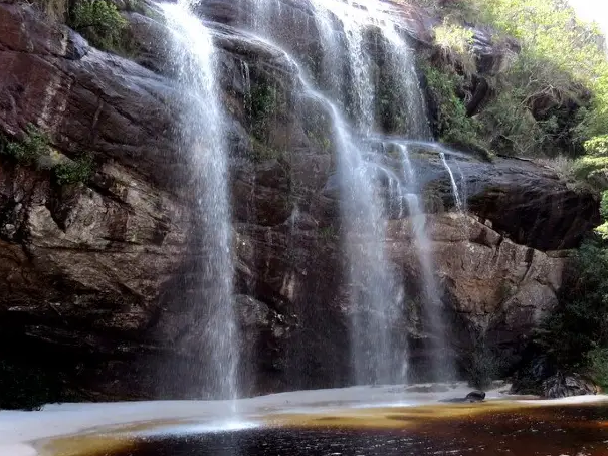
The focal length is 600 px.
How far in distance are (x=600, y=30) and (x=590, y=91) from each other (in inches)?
473

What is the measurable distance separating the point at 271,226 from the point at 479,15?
62.2 ft

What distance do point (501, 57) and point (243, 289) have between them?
18282mm

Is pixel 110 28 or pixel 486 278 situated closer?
pixel 110 28

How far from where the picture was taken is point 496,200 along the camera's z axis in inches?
759

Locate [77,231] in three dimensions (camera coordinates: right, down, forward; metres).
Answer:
(-4.70, 0.07, 12.66)

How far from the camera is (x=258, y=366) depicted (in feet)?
52.5

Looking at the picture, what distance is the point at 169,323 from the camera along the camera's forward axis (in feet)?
47.4

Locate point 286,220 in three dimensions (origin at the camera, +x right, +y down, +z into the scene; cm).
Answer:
(-45, -20, 1611)

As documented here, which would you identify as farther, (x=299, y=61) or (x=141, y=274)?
(x=299, y=61)

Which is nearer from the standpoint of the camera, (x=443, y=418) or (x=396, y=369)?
(x=443, y=418)

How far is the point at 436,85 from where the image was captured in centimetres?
2400

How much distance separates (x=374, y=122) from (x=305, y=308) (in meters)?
8.62

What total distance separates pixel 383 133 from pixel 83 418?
14.6 meters

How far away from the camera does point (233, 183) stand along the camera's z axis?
1508cm

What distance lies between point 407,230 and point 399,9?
12334mm

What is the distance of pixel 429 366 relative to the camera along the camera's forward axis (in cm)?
1834

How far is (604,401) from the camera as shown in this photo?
1519cm

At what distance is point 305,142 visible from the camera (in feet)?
56.4

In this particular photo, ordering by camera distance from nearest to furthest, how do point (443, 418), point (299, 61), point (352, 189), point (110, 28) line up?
1. point (443, 418)
2. point (110, 28)
3. point (352, 189)
4. point (299, 61)

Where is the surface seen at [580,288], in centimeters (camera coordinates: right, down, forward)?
(934, 205, 2020)

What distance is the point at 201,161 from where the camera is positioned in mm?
14552

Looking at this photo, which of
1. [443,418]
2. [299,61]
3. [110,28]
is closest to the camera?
[443,418]
